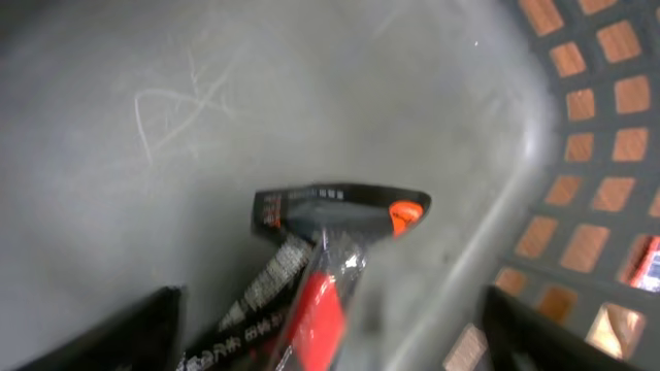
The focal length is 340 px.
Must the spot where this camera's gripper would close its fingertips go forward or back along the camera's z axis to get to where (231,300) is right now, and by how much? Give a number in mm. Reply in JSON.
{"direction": "forward", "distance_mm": 43}

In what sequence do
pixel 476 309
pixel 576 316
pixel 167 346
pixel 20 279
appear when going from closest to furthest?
pixel 167 346, pixel 20 279, pixel 576 316, pixel 476 309

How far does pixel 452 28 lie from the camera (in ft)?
0.601

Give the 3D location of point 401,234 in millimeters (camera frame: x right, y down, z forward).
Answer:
(36, 24, 170)

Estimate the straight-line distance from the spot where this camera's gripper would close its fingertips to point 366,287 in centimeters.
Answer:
7.1

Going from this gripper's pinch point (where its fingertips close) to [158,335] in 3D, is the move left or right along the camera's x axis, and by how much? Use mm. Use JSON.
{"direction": "left", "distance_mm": 42}

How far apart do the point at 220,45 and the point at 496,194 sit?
0.543 feet

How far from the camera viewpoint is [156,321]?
8.2 centimetres

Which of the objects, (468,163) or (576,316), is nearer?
(576,316)

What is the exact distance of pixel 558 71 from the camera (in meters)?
0.190

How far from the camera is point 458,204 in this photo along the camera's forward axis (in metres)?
0.185

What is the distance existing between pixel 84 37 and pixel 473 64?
0.600ft

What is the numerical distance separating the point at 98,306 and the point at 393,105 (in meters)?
0.152

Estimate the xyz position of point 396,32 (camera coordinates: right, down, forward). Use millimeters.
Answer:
(34, -79, 170)

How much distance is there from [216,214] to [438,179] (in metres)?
0.114

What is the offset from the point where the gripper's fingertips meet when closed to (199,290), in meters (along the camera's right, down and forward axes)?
(-0.052, 0.008, 0.039)

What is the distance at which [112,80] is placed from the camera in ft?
0.398

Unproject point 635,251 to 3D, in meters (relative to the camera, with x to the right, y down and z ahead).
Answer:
(0.130, 0.028, 0.141)

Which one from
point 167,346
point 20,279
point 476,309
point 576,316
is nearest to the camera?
point 167,346

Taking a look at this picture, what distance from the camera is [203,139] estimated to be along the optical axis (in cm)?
13.4

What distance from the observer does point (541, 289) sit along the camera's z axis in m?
0.157

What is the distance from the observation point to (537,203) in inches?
7.41

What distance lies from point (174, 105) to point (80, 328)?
0.289 ft

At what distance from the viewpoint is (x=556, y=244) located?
16.6 centimetres

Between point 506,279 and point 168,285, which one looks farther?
point 506,279

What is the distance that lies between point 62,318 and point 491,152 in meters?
0.214
